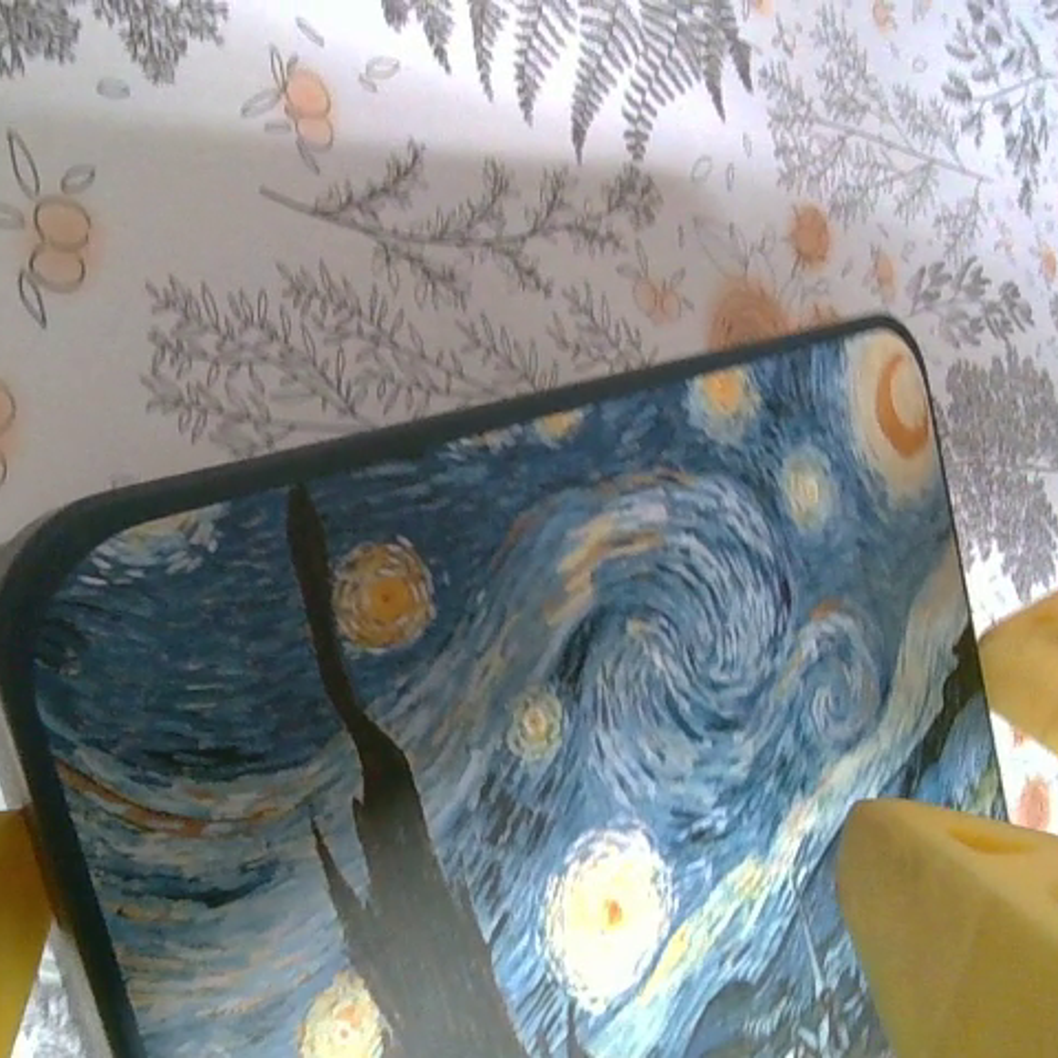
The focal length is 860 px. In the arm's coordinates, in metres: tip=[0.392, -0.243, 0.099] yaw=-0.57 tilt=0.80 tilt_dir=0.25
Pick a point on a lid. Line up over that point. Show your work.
Lid: pixel (598, 662)
Going straight down, the gripper lands at: (418, 835)
Gap right in the image ≈ 0.029 m
Gap up in the image ≈ 0.018 m
Image right, in the arm's axes = (cos(yaw), sin(yaw)) = (cos(-0.57), sin(-0.57)) = (0.842, -0.540)
Image up, in the arm's axes = (-sin(yaw), cos(yaw)) = (0.540, 0.842)
Move = gap right × image right + gap up × image up = 0.029 × (0.842, -0.540) + 0.018 × (0.540, 0.842) = (0.034, -0.001) m
New position = tip + move = (0.392, -0.243) + (0.034, -0.001) = (0.426, -0.244) m
Length of the move = √(0.034² + (-0.001)²) = 0.034 m
Lined up to begin with (within 0.02 m)? 0.034 ≥ 0.02, so no
